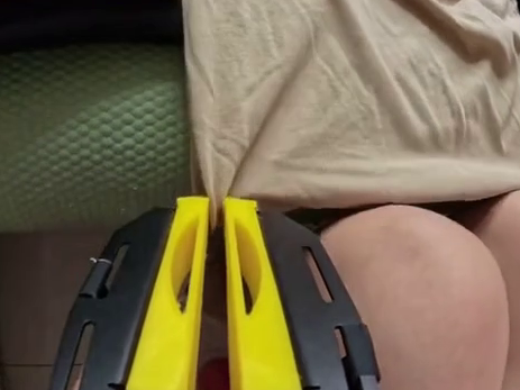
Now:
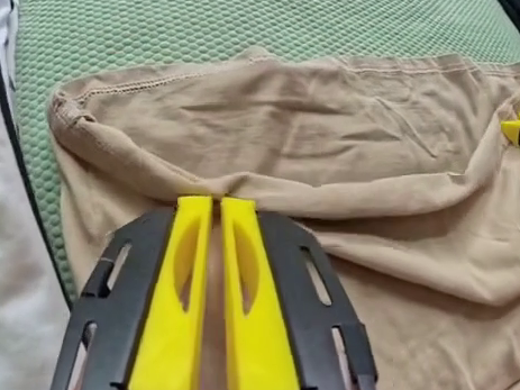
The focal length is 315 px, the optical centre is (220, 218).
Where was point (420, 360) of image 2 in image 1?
[401, 44]
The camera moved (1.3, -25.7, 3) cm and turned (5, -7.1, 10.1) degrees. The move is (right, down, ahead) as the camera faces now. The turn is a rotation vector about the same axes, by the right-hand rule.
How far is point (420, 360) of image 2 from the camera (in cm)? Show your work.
Match in image 1: (401, 44)
Lens distortion: too large to triangulate
Estimated depth ≈ 18.5 cm
